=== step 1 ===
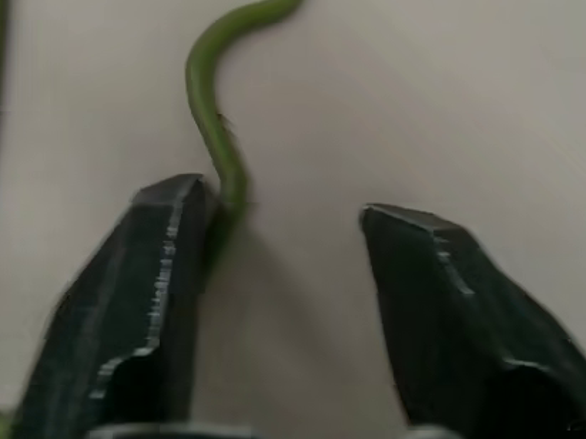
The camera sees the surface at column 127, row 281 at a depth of 6.4 centimeters.
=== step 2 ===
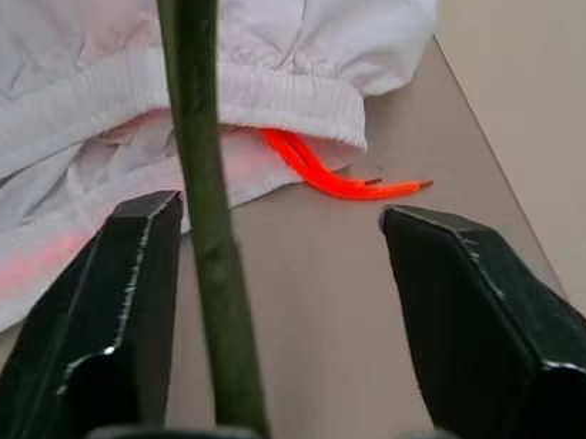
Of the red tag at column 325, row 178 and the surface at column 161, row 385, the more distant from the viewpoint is the red tag at column 325, row 178.
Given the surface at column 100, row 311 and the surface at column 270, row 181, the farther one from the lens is the surface at column 270, row 181.
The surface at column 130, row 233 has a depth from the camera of 7.3 centimeters.
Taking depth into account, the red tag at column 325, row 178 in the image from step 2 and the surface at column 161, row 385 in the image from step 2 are 19.2 centimeters apart.
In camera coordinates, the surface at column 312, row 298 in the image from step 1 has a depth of 10.5 centimeters.
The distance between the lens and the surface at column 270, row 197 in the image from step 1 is 10.6 centimeters.
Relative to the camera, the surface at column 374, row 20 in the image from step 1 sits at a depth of 11.7 centimeters.
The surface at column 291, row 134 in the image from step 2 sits 24.8 centimeters from the camera.
